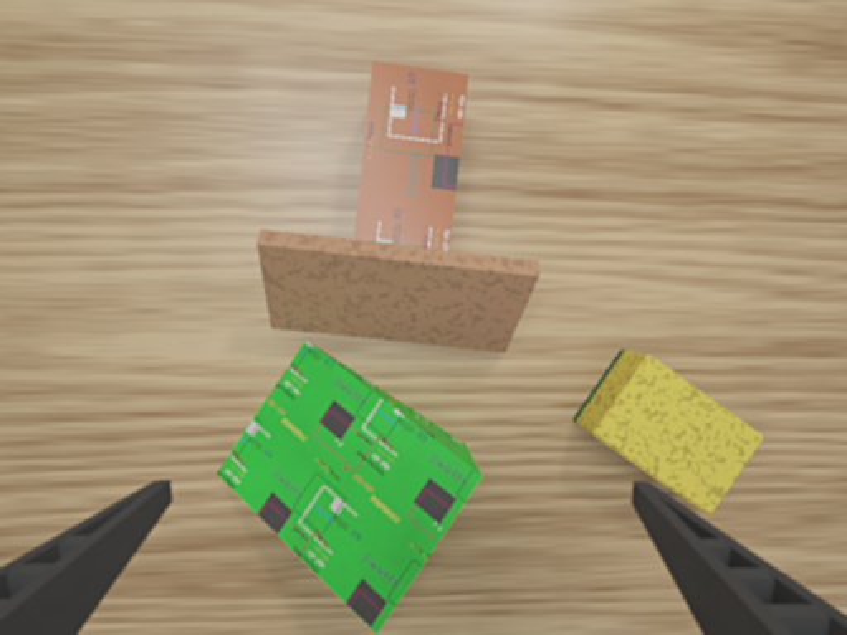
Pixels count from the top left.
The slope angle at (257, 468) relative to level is 28 deg.
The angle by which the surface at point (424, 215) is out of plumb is 90 deg.
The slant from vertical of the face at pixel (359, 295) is 39 deg.
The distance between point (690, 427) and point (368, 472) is 18.9 centimeters.
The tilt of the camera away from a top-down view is 5 deg.
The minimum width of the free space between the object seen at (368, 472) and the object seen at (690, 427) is 7.1 centimeters.
